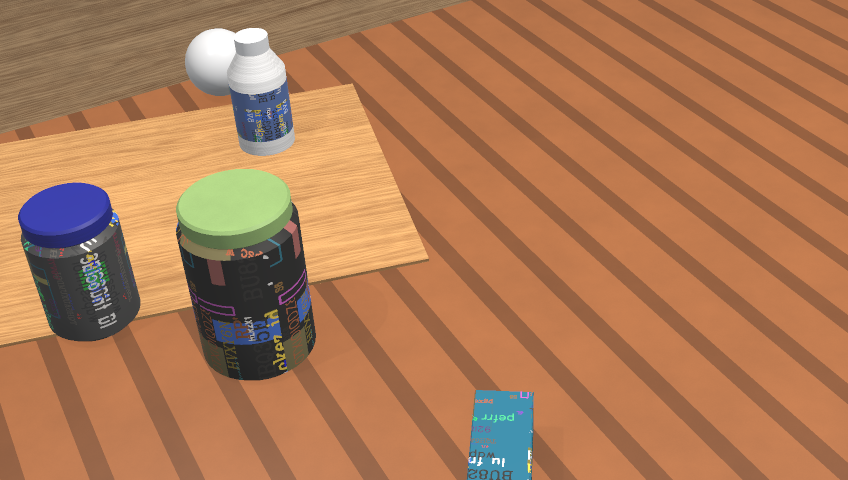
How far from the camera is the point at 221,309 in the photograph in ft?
2.49

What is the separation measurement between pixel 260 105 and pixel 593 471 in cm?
46.9

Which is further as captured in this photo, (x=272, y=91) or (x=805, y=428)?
(x=272, y=91)

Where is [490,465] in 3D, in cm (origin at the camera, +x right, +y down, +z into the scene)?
(4.0, 13.6, 67.5)

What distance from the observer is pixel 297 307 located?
30.84 inches

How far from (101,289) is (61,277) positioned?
1.19 inches

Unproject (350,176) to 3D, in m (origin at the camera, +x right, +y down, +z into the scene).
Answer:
(-0.066, -0.057, 1.005)

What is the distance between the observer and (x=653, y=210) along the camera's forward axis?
94.6cm

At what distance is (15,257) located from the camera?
0.93m

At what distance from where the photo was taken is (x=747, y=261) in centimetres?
88.6

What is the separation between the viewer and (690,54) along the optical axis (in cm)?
116.0

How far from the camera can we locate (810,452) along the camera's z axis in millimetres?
727

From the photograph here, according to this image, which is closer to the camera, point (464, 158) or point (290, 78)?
point (464, 158)

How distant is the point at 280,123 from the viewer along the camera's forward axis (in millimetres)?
1028

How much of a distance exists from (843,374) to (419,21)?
65.2cm

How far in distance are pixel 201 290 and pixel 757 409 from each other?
38.5 cm

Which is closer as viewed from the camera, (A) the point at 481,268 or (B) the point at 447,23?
(A) the point at 481,268
